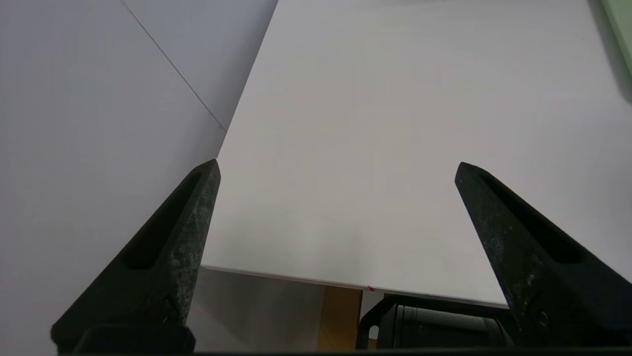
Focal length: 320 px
1. Which is closer to where the photo was taken from, point (295, 149) or point (463, 141)? Tell me briefly.
Point (463, 141).
2. From where this photo was taken, how far away is point (176, 38)? A rough figure will do. Answer in a sentence.
It's 36 centimetres away.
3. If I'm looking through this camera, how far away is point (300, 144)? A rough figure will do. Tell me briefly.
About 37 centimetres from the camera.
4. What distance separates point (61, 89) from the camera? A rough figure will do. Tell me briefly.
About 25 centimetres from the camera.
5. Report the depth value at point (54, 269). A rough figure will do. Answer in a sentence.
I'd say 26 centimetres.
6. i need the depth for point (557, 105)
A rough figure will do. Answer in a sentence.
The depth is 30 centimetres.
7. How much distance lies between point (176, 38) and point (295, 149), point to point? A rough figure will do. Tell me briefly.
Approximately 19 centimetres.
